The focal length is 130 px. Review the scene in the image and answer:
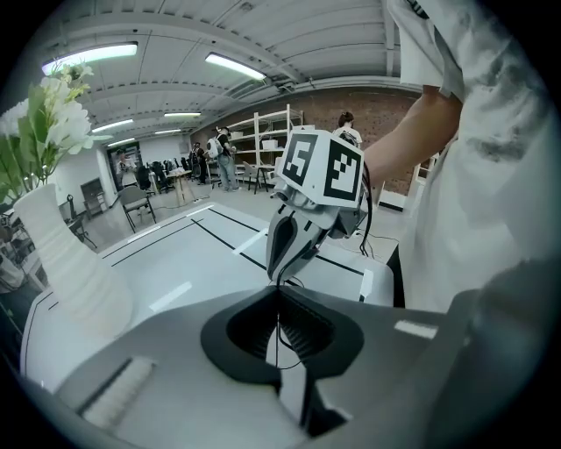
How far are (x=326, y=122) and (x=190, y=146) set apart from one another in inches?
242.12

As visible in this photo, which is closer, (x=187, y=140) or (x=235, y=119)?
(x=235, y=119)

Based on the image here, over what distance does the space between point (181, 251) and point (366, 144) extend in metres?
3.421

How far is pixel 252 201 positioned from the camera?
9.324ft

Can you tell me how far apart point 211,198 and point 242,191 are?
0.822 metres

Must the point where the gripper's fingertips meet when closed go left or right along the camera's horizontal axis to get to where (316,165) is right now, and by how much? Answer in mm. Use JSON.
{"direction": "right", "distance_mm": 27}

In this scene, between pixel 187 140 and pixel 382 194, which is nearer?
pixel 382 194

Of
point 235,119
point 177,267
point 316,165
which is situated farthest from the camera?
point 235,119

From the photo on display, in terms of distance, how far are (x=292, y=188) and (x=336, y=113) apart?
11.539ft

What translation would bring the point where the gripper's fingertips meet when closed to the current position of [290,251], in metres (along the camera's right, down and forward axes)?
(0.010, -0.016, 0.046)

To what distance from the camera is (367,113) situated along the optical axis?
1.961 m

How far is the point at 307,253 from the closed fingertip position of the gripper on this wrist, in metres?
0.056

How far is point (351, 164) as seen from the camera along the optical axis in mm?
117

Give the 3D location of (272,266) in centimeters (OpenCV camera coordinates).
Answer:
(-0.5, 6.5, 18.3)

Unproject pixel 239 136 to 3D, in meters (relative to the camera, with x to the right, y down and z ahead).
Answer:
(-1.166, -2.736, 3.760)

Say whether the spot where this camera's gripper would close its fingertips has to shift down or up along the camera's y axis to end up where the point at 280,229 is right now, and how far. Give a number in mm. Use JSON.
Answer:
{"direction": "up", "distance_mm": 41}

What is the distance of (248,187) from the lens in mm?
3627

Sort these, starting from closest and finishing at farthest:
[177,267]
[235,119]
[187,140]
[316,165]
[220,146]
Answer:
[316,165] < [177,267] < [220,146] < [235,119] < [187,140]

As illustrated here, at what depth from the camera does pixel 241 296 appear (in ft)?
0.278

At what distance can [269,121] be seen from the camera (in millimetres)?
3223

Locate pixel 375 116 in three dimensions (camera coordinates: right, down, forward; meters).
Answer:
(2.057, -2.162, 1.891)

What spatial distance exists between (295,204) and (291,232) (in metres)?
0.062

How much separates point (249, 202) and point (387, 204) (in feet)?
10.052

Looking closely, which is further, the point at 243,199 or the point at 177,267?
the point at 243,199

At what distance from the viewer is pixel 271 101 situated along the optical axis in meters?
3.048

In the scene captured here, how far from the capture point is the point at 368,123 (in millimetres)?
2047

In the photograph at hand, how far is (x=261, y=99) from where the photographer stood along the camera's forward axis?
122.53 inches
